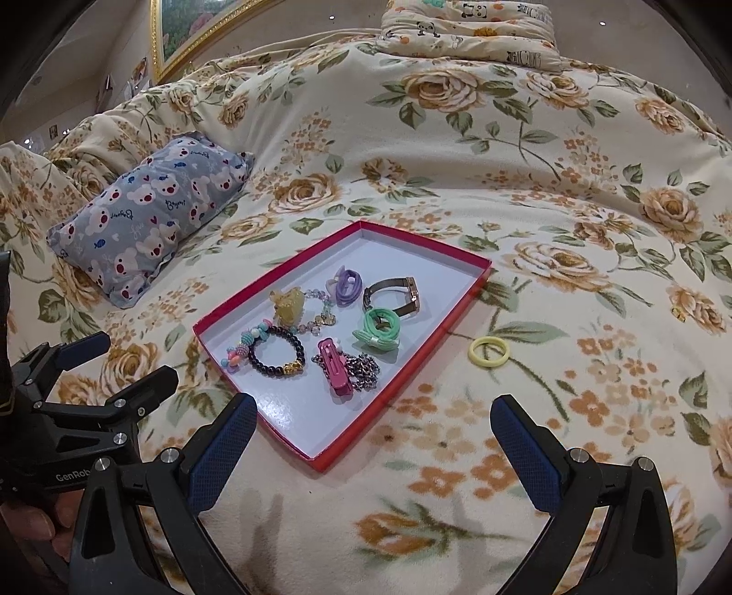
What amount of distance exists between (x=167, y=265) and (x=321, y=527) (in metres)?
0.614

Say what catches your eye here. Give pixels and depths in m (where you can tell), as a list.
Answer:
- green hair tie (377, 336)
- yellow hair tie (489, 351)
- purple hair tie (348, 284)
- watch (393, 295): 0.303 m
- pink hair clip (333, 366): 0.222 m
- black bead bracelet (277, 352)

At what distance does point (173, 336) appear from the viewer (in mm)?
312

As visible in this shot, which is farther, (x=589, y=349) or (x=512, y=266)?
(x=512, y=266)

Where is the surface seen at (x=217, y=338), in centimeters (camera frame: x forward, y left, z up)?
(27.6, 16.9, -2.8)

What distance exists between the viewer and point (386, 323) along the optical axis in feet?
0.879

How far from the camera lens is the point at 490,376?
0.207 metres

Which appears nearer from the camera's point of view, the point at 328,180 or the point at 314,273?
the point at 314,273

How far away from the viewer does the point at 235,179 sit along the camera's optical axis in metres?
0.631

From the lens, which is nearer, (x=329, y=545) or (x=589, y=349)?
(x=329, y=545)

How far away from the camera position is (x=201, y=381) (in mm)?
245

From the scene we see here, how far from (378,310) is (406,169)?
39.1 cm

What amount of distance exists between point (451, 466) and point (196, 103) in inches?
41.98

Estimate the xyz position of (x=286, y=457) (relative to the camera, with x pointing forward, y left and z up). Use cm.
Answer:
(17.2, 5.9, -10.0)

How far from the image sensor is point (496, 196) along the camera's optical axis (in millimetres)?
463

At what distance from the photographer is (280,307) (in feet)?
0.884

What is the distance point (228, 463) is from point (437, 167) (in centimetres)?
56.6

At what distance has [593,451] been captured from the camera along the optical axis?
135 millimetres
